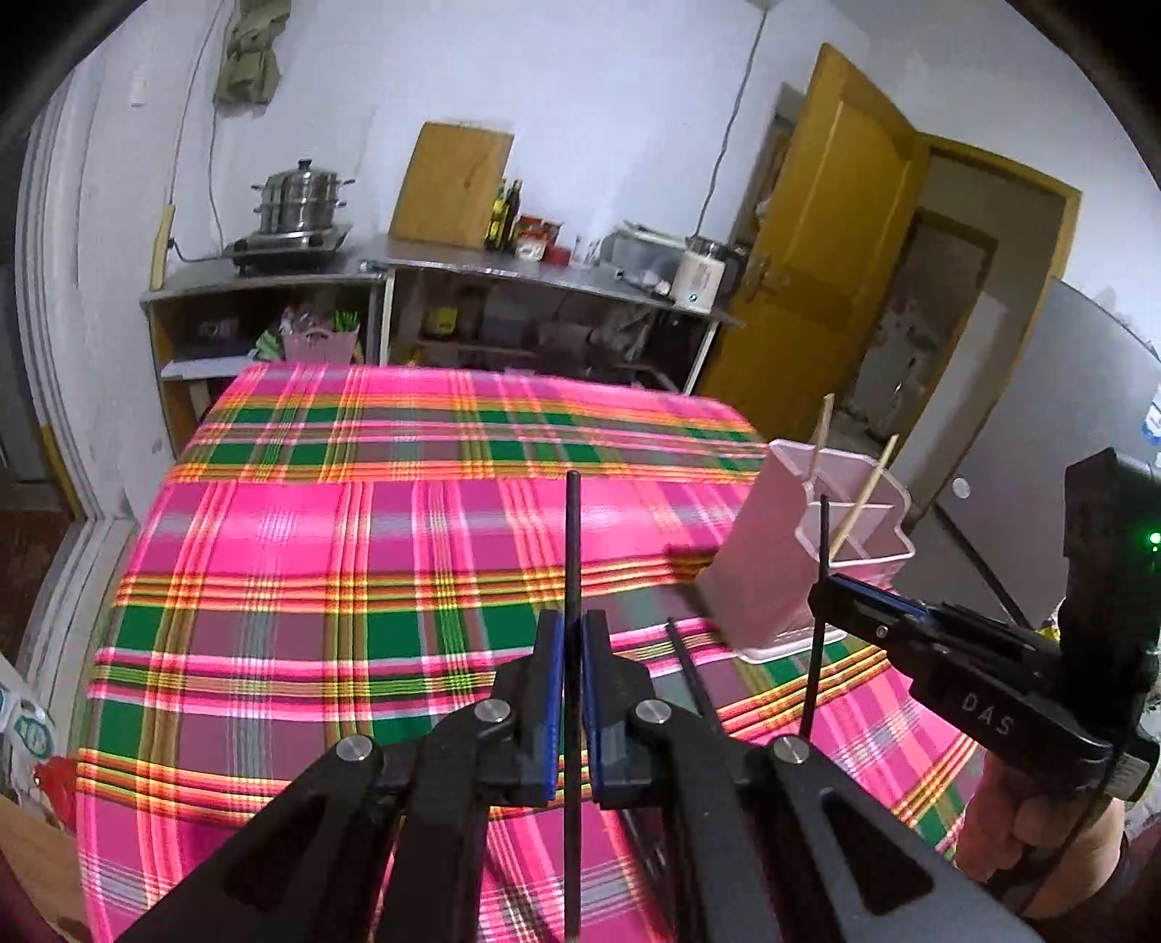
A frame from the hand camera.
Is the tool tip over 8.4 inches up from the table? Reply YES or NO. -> NO
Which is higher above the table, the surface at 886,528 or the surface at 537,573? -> the surface at 886,528
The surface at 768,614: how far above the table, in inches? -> 1.8 inches
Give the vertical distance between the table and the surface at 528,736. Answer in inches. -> 6.7 inches
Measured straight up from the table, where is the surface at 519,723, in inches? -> 6.7 inches
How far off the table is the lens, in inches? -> 9.9 inches
